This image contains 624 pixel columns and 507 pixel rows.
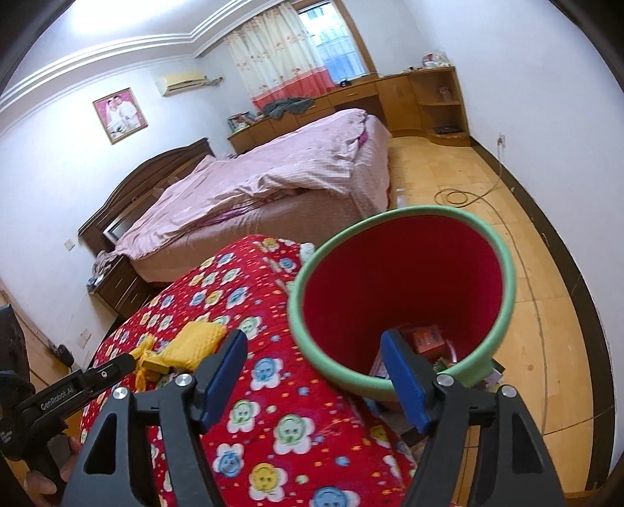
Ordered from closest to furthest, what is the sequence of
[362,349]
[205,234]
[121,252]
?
[362,349] → [205,234] → [121,252]

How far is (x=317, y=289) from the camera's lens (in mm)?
303

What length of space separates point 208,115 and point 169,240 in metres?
2.730

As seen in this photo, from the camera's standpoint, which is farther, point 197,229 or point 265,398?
point 197,229

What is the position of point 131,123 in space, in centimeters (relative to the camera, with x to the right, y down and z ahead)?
(-204.8, -167.2, 172.2)

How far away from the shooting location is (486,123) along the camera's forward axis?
3.660 ft

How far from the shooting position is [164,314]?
0.408 m

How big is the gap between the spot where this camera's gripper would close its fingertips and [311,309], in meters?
0.150

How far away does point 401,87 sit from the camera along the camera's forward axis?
1.935 meters

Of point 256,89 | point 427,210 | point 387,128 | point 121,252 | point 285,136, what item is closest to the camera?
point 427,210

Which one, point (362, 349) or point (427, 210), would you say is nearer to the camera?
point (427, 210)

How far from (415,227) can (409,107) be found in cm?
269.4

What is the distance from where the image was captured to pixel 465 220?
23.8cm

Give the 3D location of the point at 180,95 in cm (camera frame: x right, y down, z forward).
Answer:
(-183.7, -244.2, 226.4)

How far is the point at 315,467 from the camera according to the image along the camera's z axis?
0.138 m

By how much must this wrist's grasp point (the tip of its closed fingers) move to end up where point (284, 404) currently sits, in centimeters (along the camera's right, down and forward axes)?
(-2.7, 8.4, 6.3)

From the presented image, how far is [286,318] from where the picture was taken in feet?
0.912

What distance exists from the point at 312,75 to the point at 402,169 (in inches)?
80.76

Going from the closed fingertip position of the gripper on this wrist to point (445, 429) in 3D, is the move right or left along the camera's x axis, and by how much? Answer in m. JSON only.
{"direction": "right", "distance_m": 0.037}

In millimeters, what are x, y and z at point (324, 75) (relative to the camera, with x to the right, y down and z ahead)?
(154, -2627, 2418)

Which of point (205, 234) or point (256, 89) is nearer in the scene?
point (205, 234)

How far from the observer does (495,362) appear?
1.101ft

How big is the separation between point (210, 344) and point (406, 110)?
2.935m

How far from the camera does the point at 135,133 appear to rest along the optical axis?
1802mm

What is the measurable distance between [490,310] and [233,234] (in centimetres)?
99.3

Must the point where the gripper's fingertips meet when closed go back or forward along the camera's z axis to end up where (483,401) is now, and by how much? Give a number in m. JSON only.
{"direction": "back", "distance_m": 0.069}

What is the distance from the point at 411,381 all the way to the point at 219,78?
14.325 ft
